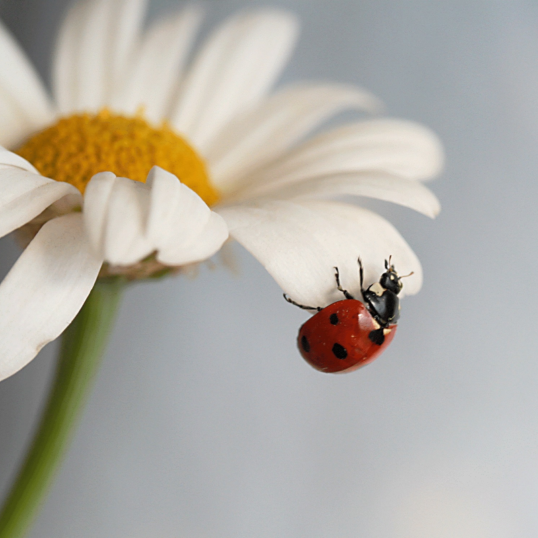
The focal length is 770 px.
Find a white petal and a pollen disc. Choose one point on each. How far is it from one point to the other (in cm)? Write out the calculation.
White petal: pixel (358, 154), depth ≈ 5.4 cm
Pollen disc: pixel (114, 150), depth ≈ 5.1 cm
Offset in the image plane ≈ 1.6 cm
Depth offset = 5.4 − 5.1 = 0.3 cm
Distance = √(offset in the image plane² + depth offset²) = √(1.6² + 0.3²) = 1.6 cm
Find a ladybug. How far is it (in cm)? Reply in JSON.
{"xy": [352, 324], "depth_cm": 4.5}
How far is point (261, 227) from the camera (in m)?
0.043
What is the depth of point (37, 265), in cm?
4.1
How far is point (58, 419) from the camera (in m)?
0.053
